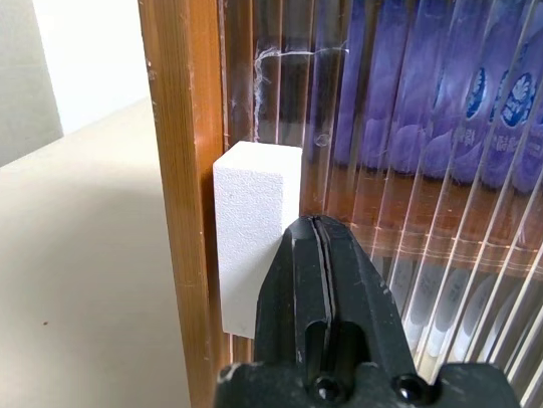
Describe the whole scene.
A black gripper is positioned in front of a white rectangular block on a wooden-framed cabinet door. The door has a clear ribbed panel, and purple items and some pale items can be seen behind it. To the left is a plain, light-coloured surface.
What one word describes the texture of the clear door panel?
Ribbed
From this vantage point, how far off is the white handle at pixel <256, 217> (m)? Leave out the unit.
0.10
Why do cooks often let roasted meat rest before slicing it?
Resting helps the meat hold on to more of its juices when it is cut.
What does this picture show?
It shows a black robot gripper close to a white block-shaped handle on a wooden cabinet door with a see-through ribbed panel.
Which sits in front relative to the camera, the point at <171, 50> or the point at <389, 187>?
point at <171, 50>
